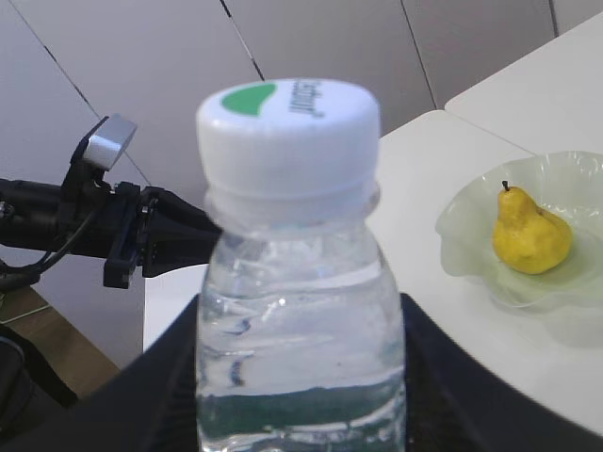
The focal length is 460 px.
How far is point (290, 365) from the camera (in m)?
0.098
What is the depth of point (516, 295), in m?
0.482
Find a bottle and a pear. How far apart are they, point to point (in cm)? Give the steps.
Bottle: at (299, 311), depth ≈ 10.2 cm
Pear: at (530, 234), depth ≈ 46.5 cm
Gap in the image plane ≈ 22.8 cm
Depth gap = 46.5 − 10.2 = 36.3 cm
Total distance = √(gap in the image plane² + depth gap²) = √(22.8² + 36.3²) = 42.9 cm
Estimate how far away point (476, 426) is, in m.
0.065
